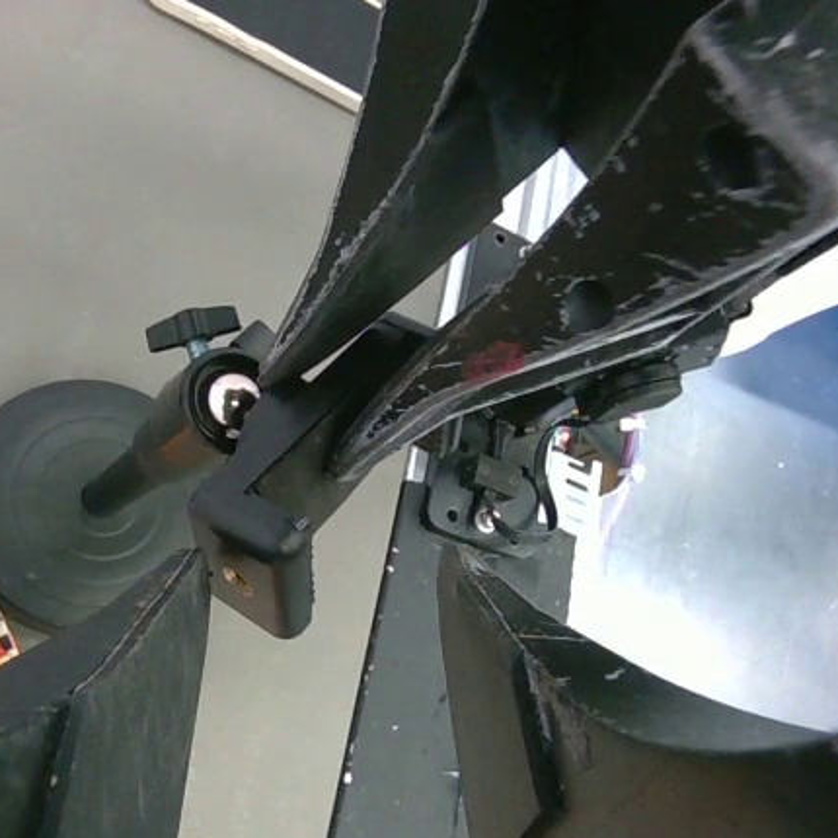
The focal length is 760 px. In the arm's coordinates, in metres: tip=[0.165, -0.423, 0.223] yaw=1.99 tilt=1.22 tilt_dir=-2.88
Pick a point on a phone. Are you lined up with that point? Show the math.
Phone: pixel (316, 39)
Where the gripper would land if it went straight down: (320, 566)
Offset right in the picture ~ 0.071 m
Offset up in the picture ~ 0.346 m
Picture right, in the arm's axes = (cos(yaw), sin(yaw)) = (cos(1.99), sin(1.99)) = (-0.407, 0.913)
Picture up, in the arm's axes = (-sin(yaw), cos(yaw)) = (-0.913, -0.407)
Move = offset right * picture right + offset up * picture up = 0.071 * (-0.407, 0.913) + 0.346 * (-0.913, -0.407) = (-0.345, -0.076) m
New position = tip + move = (0.165, -0.423) + (-0.345, -0.076) = (-0.180, -0.499) m
Distance to move = sqrt((-0.345)**2 + (-0.076)**2) = 0.353 m
Lined up (within 0.02 m)? 0.353 >= 0.02, so no
